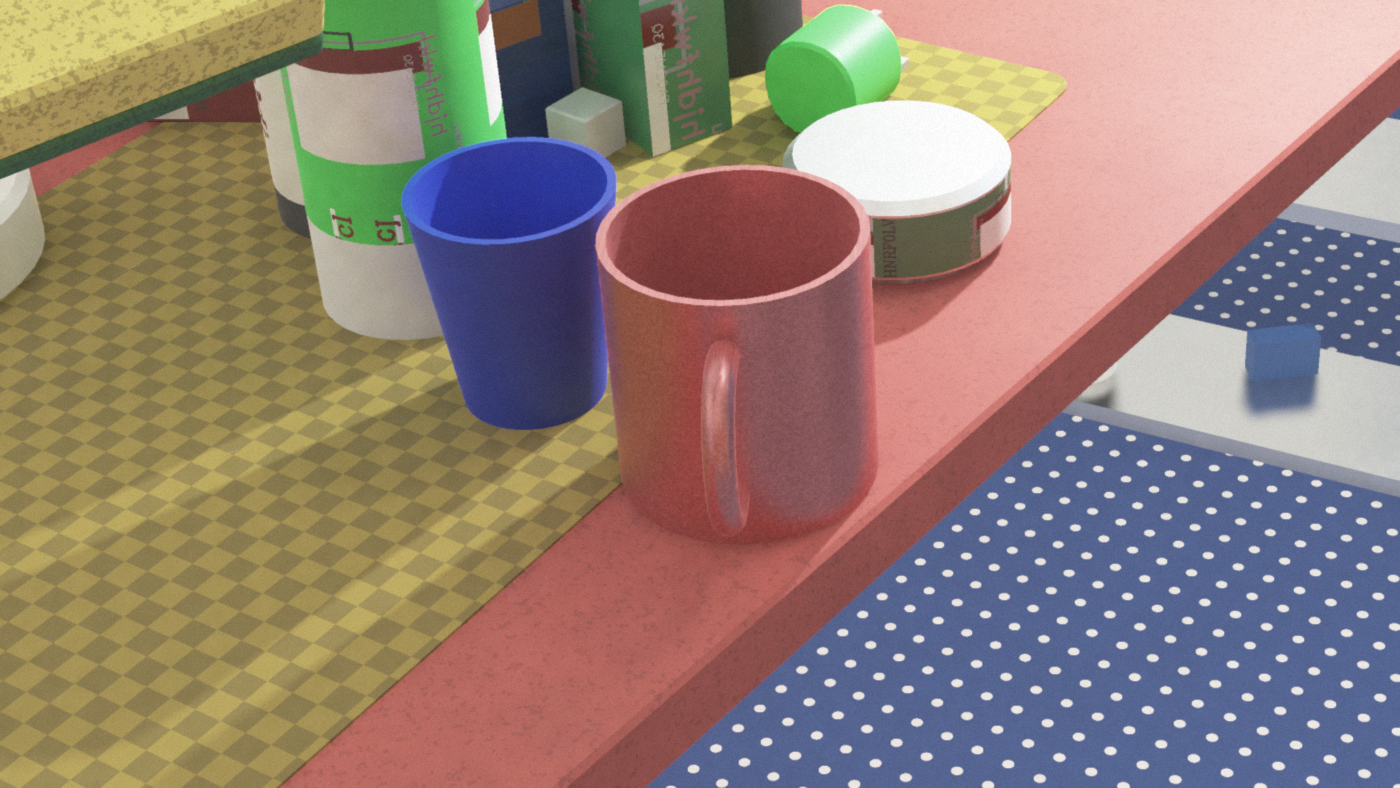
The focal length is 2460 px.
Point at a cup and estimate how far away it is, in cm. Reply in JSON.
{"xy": [520, 287], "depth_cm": 80.0}
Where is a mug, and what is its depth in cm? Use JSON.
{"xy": [741, 351], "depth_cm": 74.0}
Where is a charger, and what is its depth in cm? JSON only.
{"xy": [833, 66], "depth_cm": 97.2}
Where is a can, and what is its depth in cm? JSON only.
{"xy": [915, 183], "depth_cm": 89.3}
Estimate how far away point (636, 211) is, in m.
0.790
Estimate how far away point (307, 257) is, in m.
0.949
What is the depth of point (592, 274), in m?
0.813
